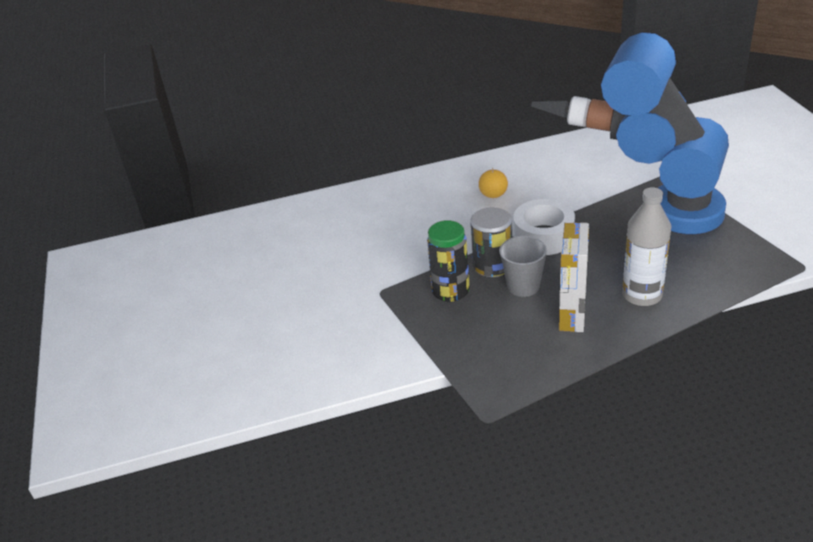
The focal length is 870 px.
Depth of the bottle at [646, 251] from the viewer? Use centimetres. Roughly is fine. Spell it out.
One hundred forty-two centimetres.
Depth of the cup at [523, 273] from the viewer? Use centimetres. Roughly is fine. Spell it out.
One hundred forty-nine centimetres.
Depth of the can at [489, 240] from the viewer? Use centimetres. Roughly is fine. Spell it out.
One hundred fifty-three centimetres.
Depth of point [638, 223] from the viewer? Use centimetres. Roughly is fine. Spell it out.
One hundred forty-one centimetres.
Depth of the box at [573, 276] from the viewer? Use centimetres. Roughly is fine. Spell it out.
One hundred thirty-eight centimetres.
